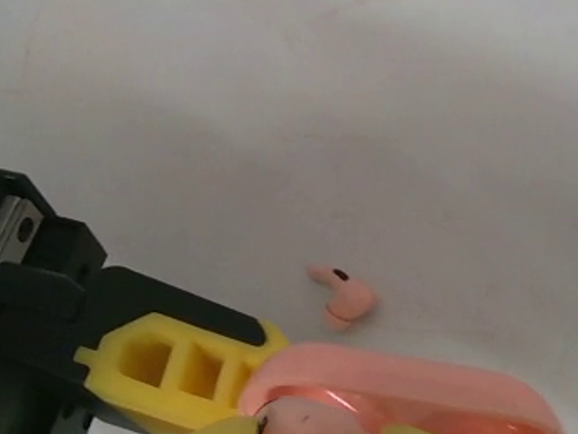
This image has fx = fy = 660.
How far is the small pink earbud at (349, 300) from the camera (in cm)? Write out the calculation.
Physical size ≈ 2.1 cm
Edge pixels: (336, 270), (358, 320)
Apparent size = √((358 − 336)² + (320 − 270)²) = 55 px
Depth = focal length × physical size / apparent size = 660 × 2.1 / 55 = 25.2 cm
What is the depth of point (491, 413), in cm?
11.8
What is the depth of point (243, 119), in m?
0.312
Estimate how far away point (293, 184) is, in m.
0.290
